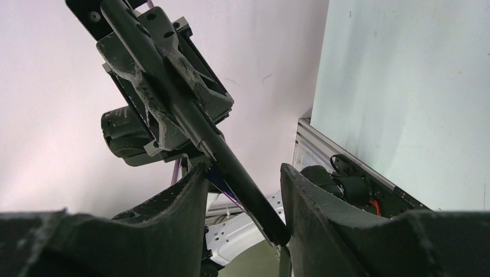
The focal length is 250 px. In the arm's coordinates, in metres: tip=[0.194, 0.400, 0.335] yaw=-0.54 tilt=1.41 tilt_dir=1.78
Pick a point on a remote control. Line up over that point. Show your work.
Remote control: pixel (231, 167)
Where the gripper would land: right of the picture
Error right in the picture ≈ 0.030 m (measured parallel to the ground, though from here the point appears left of the landing spot)
Error up in the picture ≈ 0.006 m
Picture right, in the arm's axes = (cos(yaw), sin(yaw)) = (cos(-0.54), sin(-0.54)) = (0.858, -0.514)
Picture up, in the arm's axes = (-sin(yaw), cos(yaw)) = (0.514, 0.858)
Move = error right × picture right + error up × picture up = 0.030 × (0.858, -0.514) + 0.006 × (0.514, 0.858) = (0.029, -0.010) m
Target = tip + move = (0.194, 0.400) + (0.029, -0.010) = (0.223, 0.390) m
Distance to move = √(0.029² + (-0.010)²) = 0.031 m
Lined up before the move (within 0.02 m)? 0.031 ≥ 0.02, so no
